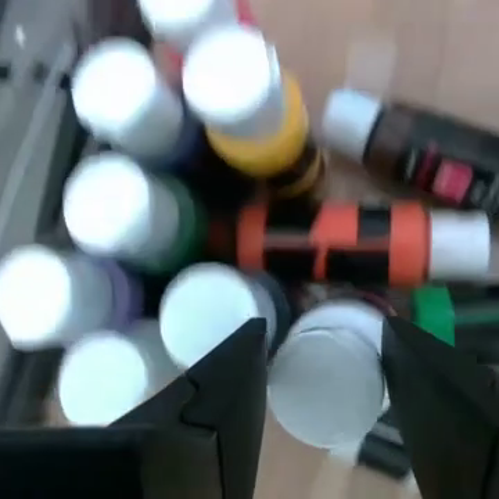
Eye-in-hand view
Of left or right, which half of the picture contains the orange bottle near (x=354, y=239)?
right
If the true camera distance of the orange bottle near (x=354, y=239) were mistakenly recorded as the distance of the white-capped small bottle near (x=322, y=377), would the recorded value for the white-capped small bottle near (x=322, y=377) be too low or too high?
too high
